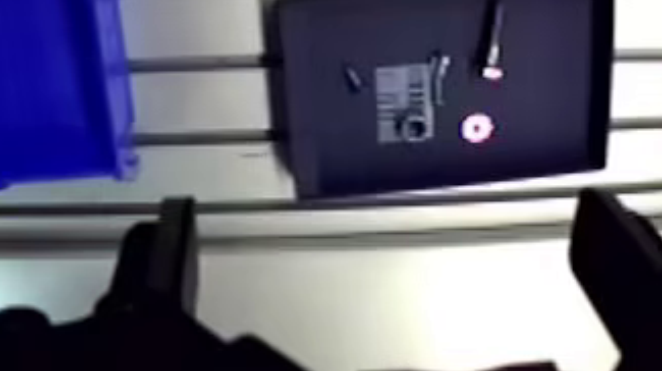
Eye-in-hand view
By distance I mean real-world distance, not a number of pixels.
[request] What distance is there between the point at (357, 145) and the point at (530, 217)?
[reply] Approximately 14.3 centimeters.
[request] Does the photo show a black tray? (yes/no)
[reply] Yes
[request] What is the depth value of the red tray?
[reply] This image doesn't seem to have a red tray in it.
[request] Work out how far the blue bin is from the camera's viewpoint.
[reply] The blue bin sits about 46.0 centimeters away.
